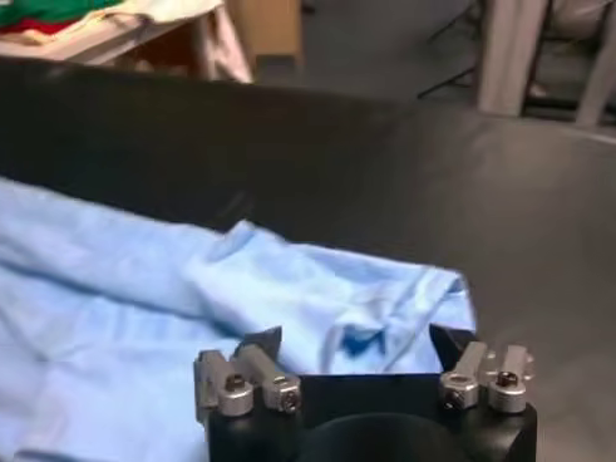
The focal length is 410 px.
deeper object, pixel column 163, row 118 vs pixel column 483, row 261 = pixel column 163, row 118
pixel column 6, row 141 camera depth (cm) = 56.3
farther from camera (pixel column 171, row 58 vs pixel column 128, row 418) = pixel column 171, row 58
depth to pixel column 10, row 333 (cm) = 31.1
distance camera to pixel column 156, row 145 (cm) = 52.6
